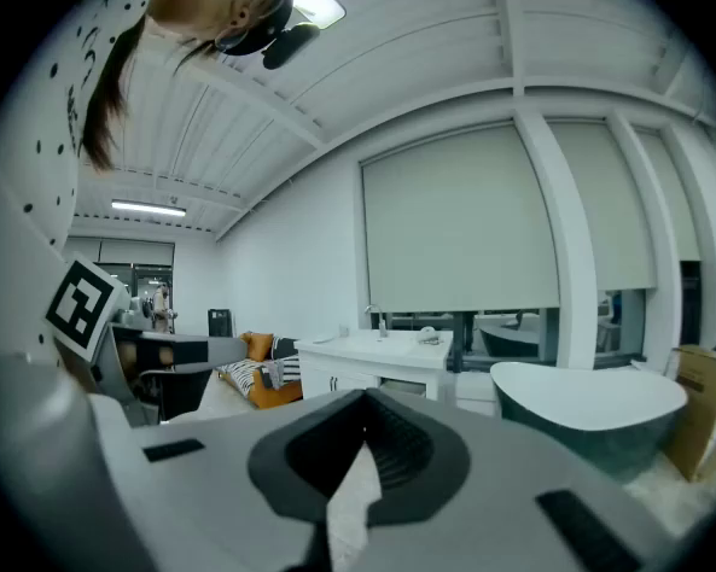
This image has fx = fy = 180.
Give me the range from the camera to the sink cabinet at (x=378, y=361). Measure in metres. Answer: 0.87 meters.
depth from camera for the point at (x=388, y=179)
Measure in metres. Answer: Maybe 1.62 meters.
I'd like to know the distance between the sink cabinet at (x=378, y=361) and the point at (x=287, y=206). Measure in metres. Answer: About 2.17 meters, straight-line.
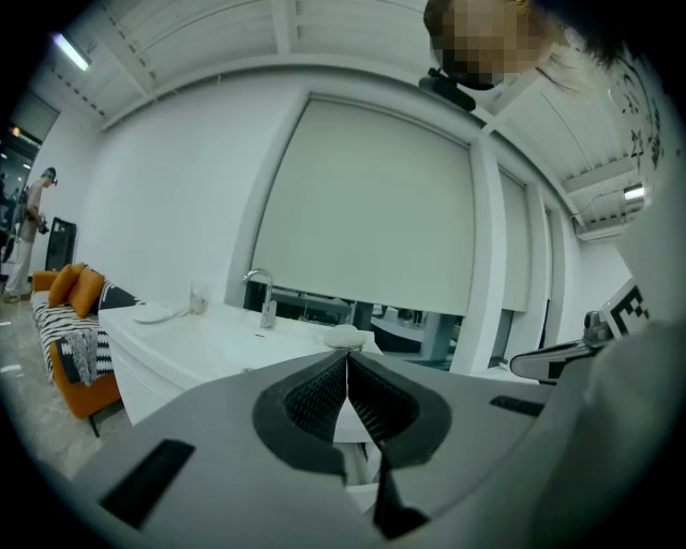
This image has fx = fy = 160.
Give me the range from the camera to the wide pale blind at (x=364, y=204). Measure in metres. Answer: 0.97 meters.
depth from camera for the point at (x=437, y=226)
Measure in metres. Answer: Maybe 1.03 meters.
I'd like to know the distance between the wide pale blind at (x=364, y=204) and the point at (x=437, y=226). Measure in metres. Answer: About 0.54 meters, straight-line.
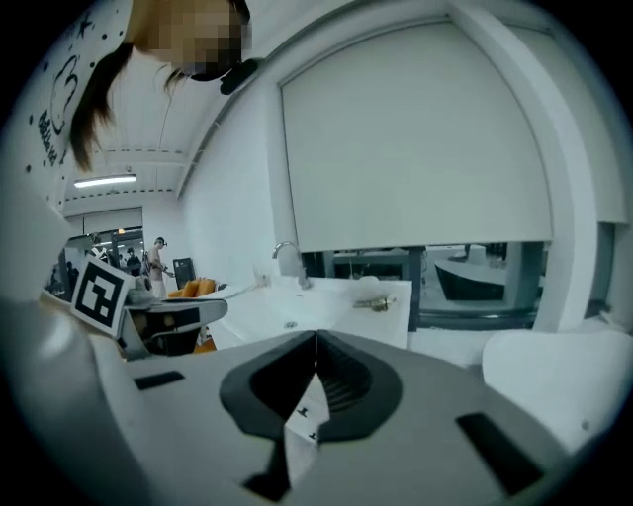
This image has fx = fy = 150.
Give me the range from the camera to the point at (x=415, y=140). Measure in metres. Answer: 0.56 meters.
depth from camera for the point at (x=219, y=147)
Measure in metres. Answer: Maybe 1.33 meters.
I'd like to know the distance between the point at (x=232, y=208) and the point at (x=194, y=147). Measure in metres. Answer: About 1.60 meters, straight-line.
